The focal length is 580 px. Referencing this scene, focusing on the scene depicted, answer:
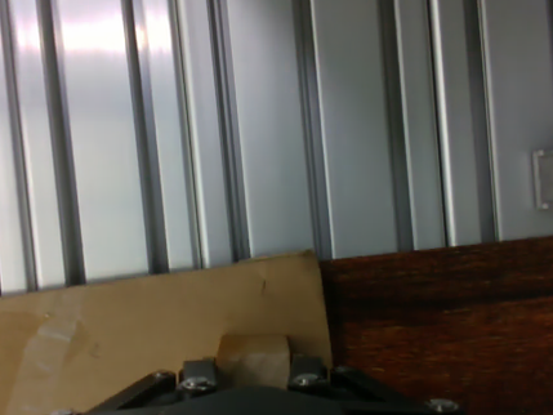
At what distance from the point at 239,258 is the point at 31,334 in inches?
3.98

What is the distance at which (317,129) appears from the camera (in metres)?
0.277

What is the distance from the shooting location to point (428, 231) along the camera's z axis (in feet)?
0.922

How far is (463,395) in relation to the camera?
282mm

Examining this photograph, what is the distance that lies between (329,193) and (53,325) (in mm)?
142

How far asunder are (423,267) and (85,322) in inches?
6.30

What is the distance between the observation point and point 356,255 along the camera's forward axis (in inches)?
11.02

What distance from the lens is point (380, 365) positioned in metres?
0.280

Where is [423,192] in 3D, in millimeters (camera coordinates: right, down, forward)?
(70, -7, 280)

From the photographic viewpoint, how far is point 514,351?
28.3 centimetres

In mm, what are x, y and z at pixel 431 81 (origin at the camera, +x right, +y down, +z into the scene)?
(73, -60, 278)

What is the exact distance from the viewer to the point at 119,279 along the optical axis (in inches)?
10.86

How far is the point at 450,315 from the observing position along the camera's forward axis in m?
0.280

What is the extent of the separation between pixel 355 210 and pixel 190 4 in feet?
0.408

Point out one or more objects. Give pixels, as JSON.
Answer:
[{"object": "small block", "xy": [252, 357]}]
